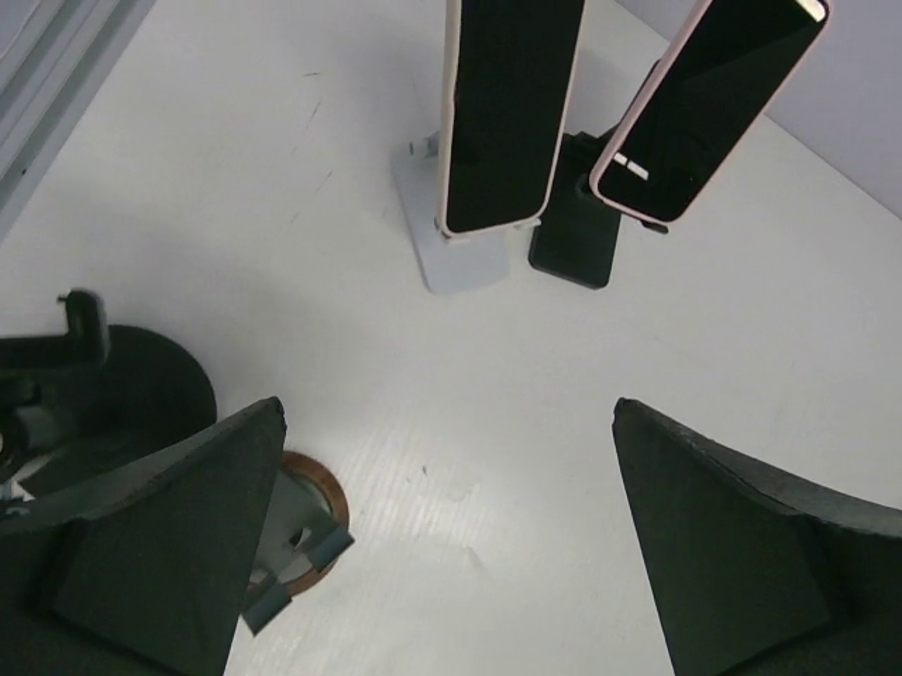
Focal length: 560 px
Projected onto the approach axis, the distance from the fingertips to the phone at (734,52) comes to 0.247 m.
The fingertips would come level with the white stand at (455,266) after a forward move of 0.220 m.
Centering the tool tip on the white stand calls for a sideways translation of 0.003 m to the right.
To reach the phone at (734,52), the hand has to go right.
